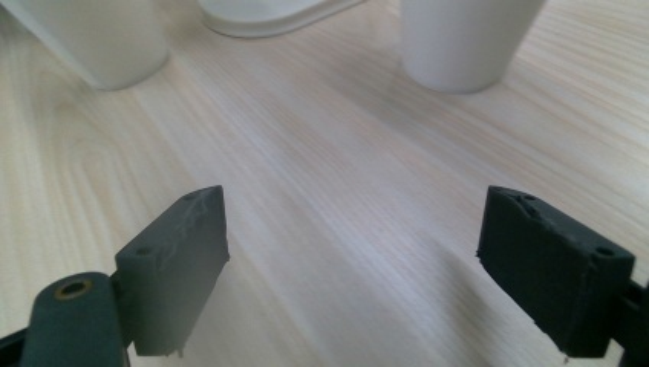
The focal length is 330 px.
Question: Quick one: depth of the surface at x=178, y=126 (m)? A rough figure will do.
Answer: ~0.18 m

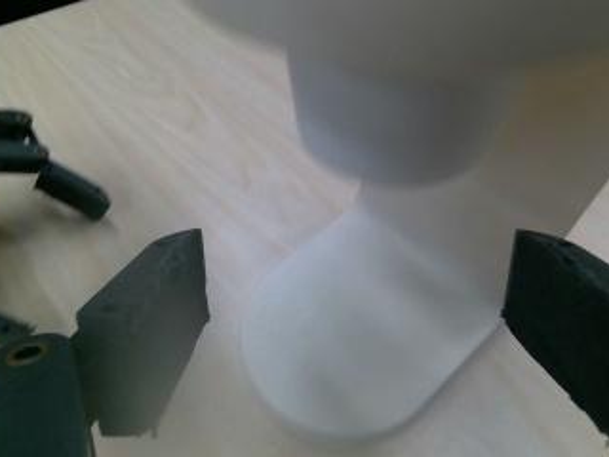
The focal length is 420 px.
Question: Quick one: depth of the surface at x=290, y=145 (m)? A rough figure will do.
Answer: ~0.30 m

